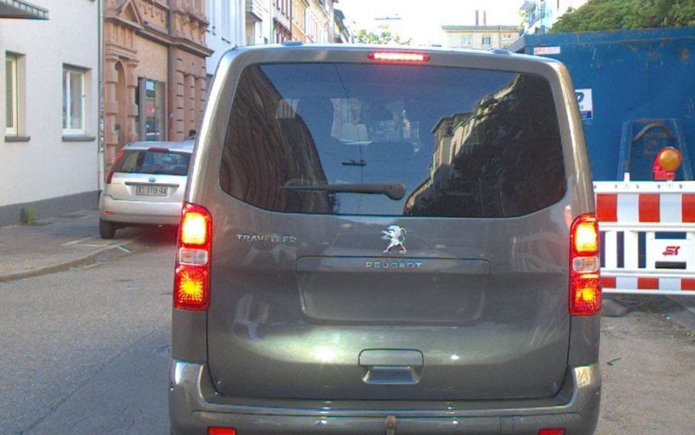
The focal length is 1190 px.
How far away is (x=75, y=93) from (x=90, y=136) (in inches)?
39.1

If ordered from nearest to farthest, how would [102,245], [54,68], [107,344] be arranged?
[107,344]
[102,245]
[54,68]

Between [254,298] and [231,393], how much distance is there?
399 millimetres

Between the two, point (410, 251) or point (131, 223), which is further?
point (131, 223)

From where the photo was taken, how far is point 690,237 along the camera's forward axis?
12.2 meters

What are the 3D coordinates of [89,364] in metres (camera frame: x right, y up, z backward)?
(-1.71, -0.93, -8.31)

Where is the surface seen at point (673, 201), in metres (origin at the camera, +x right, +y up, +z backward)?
(2.95, 0.13, -10.56)

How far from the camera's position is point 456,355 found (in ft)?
15.9

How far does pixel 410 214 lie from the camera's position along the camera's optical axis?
4.75 meters

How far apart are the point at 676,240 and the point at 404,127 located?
8.06 m

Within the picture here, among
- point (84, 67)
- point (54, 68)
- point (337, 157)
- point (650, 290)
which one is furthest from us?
point (84, 67)

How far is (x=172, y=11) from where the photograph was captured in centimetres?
3409

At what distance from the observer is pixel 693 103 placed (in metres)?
12.1

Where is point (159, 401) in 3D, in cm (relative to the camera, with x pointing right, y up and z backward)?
(-108, -101, -714)

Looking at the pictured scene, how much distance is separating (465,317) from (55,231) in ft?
54.6

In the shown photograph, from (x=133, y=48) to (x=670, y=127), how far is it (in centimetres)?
1975

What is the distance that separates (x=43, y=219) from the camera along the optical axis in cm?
2292

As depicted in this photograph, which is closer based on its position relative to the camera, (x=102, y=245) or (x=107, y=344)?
(x=107, y=344)

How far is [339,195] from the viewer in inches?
189

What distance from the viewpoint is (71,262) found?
1544cm

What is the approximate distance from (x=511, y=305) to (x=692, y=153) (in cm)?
791

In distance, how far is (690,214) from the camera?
1049cm

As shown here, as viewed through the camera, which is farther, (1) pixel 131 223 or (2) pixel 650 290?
(1) pixel 131 223
